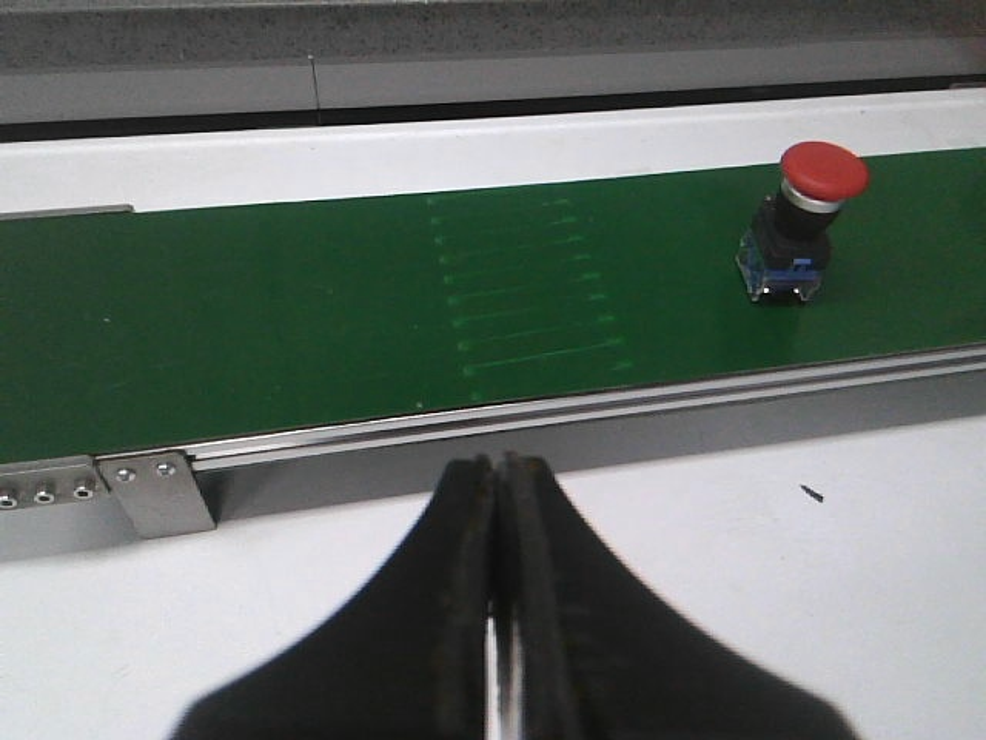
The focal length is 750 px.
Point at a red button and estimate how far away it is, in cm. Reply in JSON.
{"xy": [823, 170], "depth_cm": 32.9}
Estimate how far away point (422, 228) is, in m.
0.406
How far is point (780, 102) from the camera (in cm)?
62.8
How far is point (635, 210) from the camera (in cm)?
42.5
